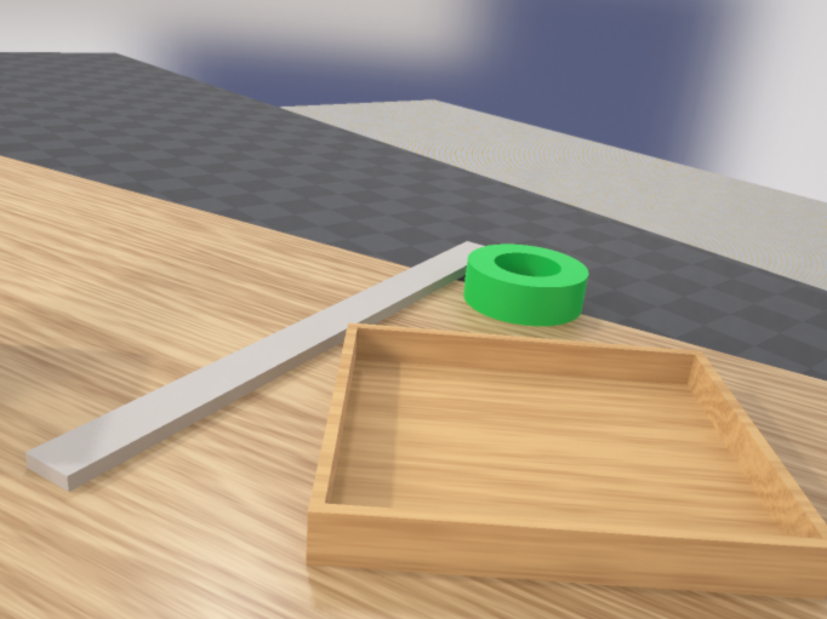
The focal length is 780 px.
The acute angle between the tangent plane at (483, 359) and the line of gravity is 0 deg.
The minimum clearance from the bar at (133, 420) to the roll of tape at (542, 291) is 0.9 centimeters.
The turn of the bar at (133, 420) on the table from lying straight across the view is 58 deg.
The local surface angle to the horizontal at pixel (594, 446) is 0 deg.
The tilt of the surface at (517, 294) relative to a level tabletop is 90 deg.
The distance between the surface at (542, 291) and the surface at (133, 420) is 17.9 centimeters.
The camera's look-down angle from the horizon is 23 deg.
